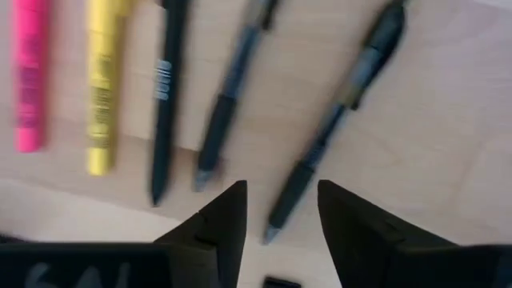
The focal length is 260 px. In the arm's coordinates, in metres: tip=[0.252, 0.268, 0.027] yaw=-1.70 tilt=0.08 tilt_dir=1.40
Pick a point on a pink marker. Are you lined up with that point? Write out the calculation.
Pink marker: pixel (30, 72)
Spot straight below the gripper: (281, 158)
Gap right in the image ≈ -0.125 m
Gap up in the image ≈ 0.045 m
Image right, in the arm's axes = (cos(yaw), sin(yaw)) = (cos(-1.70), sin(-1.70)) = (-0.129, -0.992)
Image up, in the arm's axes = (-sin(yaw), cos(yaw)) = (0.992, -0.129)
Move = gap right × image right + gap up × image up = -0.125 × (-0.129, -0.992) + 0.045 × (0.992, -0.129) = (0.061, 0.118) m
Goal = tip + move = (0.252, 0.268) + (0.061, 0.118) = (0.313, 0.386) m
Distance to move = √(0.061² + 0.118²) = 0.133 m
Lined up (within 0.02 m)? 0.133 ≥ 0.02, so no
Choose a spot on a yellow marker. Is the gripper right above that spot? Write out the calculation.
Yellow marker: pixel (105, 88)
Spot straight below the gripper: (281, 158)
Gap right in the image ≈ -0.088 m
Gap up in the image ≈ 0.038 m
Image right, in the arm's axes = (cos(yaw), sin(yaw)) = (cos(-1.70), sin(-1.70)) = (-0.129, -0.992)
Image up, in the arm's axes = (-sin(yaw), cos(yaw)) = (0.992, -0.129)
Move = gap right × image right + gap up × image up = -0.088 × (-0.129, -0.992) + 0.038 × (0.992, -0.129) = (0.049, 0.082) m
Goal = tip + move = (0.252, 0.268) + (0.049, 0.082) = (0.301, 0.350) m
Distance to move = √(0.049² + 0.082²) = 0.096 m
Lined up (within 0.02 m)? 0.096 ≥ 0.02, so no
